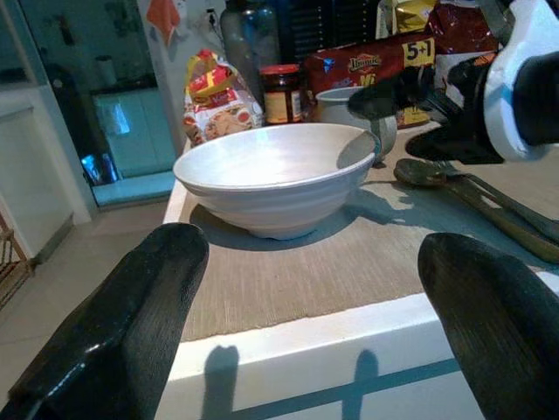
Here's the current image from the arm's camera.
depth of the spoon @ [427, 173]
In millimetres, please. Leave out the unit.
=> 348
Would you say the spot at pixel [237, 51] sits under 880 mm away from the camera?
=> yes
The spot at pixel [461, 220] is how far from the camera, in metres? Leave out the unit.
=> 0.278
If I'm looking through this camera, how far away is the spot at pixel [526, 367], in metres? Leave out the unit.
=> 0.061
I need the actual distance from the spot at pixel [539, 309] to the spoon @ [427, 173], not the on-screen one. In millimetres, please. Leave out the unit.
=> 306
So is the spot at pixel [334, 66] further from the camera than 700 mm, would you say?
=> no
